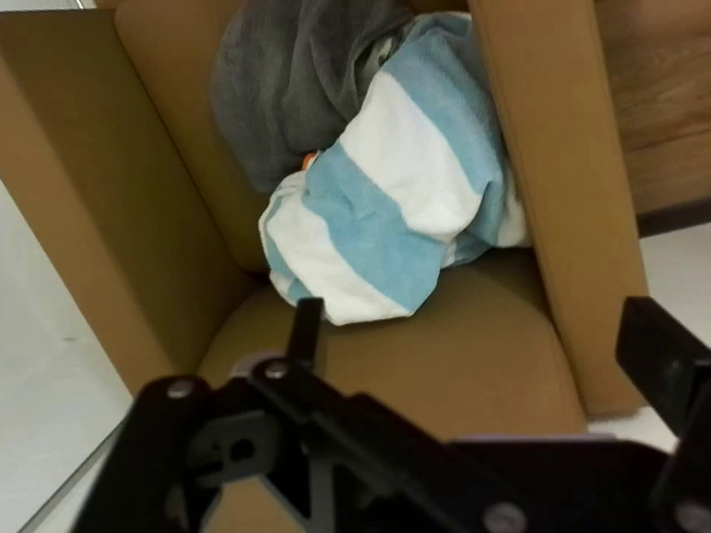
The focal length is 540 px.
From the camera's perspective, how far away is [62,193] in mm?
745

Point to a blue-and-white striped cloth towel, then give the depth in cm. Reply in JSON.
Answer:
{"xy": [378, 215], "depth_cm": 65.4}

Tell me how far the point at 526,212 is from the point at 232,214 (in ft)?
1.853

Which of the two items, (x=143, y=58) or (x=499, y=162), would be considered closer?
(x=499, y=162)

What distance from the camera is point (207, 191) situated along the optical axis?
3.181 ft

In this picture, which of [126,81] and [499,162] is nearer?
[499,162]

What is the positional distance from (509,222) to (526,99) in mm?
164

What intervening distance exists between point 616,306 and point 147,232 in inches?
26.15

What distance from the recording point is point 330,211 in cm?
65.9

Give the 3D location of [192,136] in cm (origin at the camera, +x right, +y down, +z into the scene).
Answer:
(-27.5, -22.0, 92.9)

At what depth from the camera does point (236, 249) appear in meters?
1.018

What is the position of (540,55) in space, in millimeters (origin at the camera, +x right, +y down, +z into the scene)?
(178, -203, 517)

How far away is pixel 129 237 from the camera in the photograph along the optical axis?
808 millimetres

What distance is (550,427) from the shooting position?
52.9cm

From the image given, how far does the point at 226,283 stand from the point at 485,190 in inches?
21.06

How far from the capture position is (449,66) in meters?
0.620

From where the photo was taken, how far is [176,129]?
932 mm
